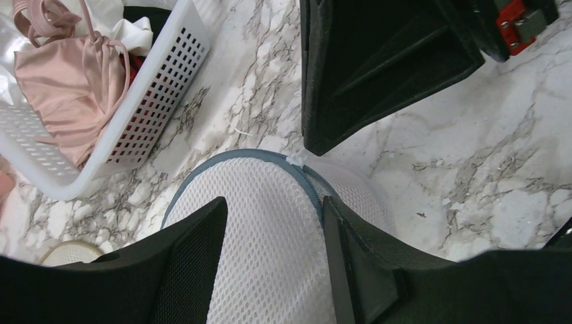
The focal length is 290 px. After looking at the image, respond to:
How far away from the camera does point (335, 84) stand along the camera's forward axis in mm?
119

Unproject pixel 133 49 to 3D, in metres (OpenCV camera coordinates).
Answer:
(-0.173, -0.130, 0.324)

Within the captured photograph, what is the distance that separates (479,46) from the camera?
10.0 centimetres

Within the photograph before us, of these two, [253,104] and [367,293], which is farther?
[253,104]

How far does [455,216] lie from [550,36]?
187mm

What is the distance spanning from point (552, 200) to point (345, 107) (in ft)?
0.826

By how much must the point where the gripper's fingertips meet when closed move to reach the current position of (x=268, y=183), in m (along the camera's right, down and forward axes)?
(-0.004, -0.008, 0.014)

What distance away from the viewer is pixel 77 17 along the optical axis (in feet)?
0.981

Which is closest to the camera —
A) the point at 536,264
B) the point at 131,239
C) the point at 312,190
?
the point at 536,264

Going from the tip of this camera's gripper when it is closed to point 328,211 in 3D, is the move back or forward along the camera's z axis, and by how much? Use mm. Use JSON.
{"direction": "back", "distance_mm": 18}

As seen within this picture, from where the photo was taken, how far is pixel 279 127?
0.335 m

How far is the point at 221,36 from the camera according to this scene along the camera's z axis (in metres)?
0.368

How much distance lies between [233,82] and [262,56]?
47mm

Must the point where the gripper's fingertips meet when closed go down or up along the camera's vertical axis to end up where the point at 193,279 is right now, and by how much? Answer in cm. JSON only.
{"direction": "down", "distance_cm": 1.9}

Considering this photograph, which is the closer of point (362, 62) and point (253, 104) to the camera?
point (362, 62)

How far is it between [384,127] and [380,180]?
0.055 meters

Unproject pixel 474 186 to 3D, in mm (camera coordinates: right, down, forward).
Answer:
(176, 20, 275)

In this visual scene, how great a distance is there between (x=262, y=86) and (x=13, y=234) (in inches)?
17.41

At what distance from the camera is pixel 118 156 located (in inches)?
12.34

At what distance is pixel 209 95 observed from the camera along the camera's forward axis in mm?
365

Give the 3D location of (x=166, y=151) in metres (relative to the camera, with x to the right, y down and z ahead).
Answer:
(-0.157, -0.018, 0.375)

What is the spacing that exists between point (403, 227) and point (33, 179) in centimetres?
37.2

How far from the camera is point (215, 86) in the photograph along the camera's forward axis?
0.364 metres

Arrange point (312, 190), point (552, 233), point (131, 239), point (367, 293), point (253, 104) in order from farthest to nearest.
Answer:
1. point (131, 239)
2. point (253, 104)
3. point (552, 233)
4. point (312, 190)
5. point (367, 293)

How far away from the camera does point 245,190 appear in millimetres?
170

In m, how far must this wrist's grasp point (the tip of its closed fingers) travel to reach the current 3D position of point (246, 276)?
0.043
